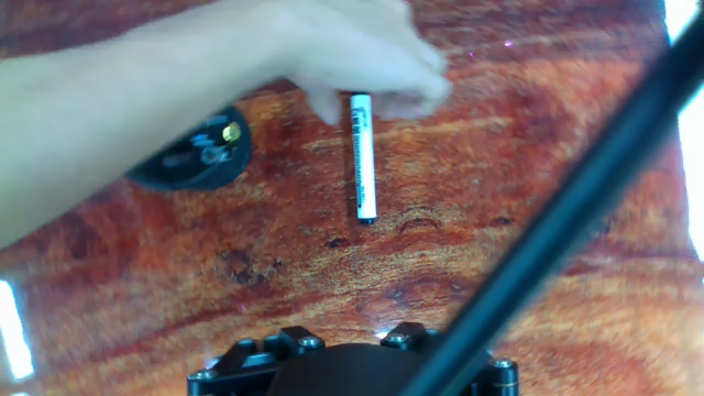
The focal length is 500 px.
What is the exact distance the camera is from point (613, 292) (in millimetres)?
450

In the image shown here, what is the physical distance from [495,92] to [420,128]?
74 mm

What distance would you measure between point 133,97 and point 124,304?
0.950ft

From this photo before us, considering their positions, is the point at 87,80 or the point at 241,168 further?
the point at 241,168

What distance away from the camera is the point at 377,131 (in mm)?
450

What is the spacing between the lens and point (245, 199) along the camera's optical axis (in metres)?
0.45

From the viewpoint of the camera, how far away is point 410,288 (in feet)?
1.48

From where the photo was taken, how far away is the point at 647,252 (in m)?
0.45

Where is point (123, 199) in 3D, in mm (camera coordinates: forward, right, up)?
(450, -210, 5)

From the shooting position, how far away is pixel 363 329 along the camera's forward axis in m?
0.45

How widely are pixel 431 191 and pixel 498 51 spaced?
0.14 meters

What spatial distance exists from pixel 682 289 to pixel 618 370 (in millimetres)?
93

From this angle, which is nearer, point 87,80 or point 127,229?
point 87,80

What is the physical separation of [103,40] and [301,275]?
0.911 feet

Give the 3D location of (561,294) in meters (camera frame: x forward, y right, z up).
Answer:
(0.450, 0.185, -0.081)

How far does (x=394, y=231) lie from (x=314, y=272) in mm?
82

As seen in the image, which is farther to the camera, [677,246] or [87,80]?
[677,246]

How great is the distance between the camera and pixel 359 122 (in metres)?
0.44

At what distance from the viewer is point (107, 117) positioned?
0.22 m

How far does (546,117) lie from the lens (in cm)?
45.0

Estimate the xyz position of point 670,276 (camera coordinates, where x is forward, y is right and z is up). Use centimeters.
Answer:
(45.0, 28.3, -6.5)
